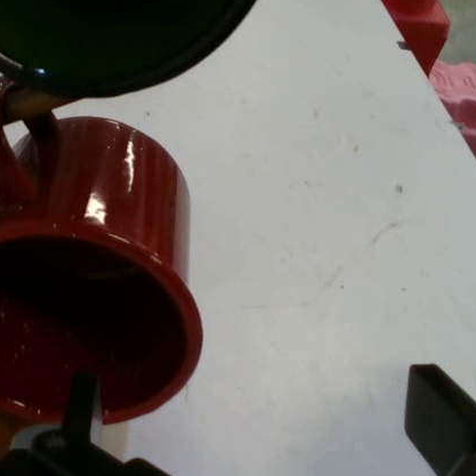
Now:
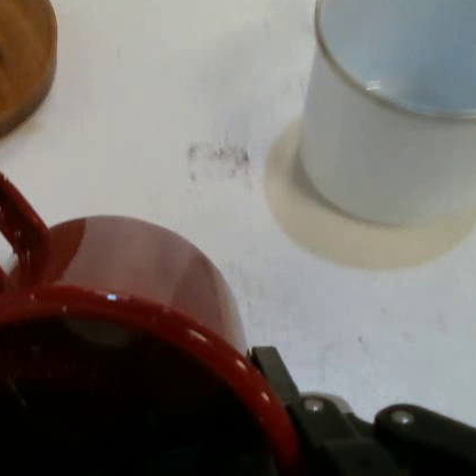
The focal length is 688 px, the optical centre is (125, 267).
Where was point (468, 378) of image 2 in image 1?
out of view
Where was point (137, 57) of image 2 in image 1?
[209, 396]
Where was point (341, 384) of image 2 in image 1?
out of view
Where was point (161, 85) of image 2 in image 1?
[239, 442]
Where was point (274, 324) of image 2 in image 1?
out of view
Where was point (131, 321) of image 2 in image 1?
moved
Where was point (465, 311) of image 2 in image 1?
out of view
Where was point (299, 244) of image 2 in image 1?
out of view
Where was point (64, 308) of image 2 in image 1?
moved
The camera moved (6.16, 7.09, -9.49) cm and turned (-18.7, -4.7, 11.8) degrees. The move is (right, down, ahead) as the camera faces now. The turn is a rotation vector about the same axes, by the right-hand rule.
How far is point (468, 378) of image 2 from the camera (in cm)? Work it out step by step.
Same point in image 1: out of view, so can't triangulate
Depth ≈ 31.6 cm
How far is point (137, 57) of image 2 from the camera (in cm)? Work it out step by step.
Same point in image 1: (209, 396)
Lens distortion: small
Corrected for the turn = (209, 396) rotated by (18.7, 4.7, -11.8) degrees = (268, 145)
Parallax in x = 268 - 137 = 131 px
Pixels from centre = 268 - 125 = 143 px
Depth = (focal length * move right - pixels from centre * move ahead) / parallax = (688 * 6.16 - 143 * (-9.49)) / 131 = (4238.08 - (-1357.07)) / 131 = 5595.15 / 131 = 42.7 cm
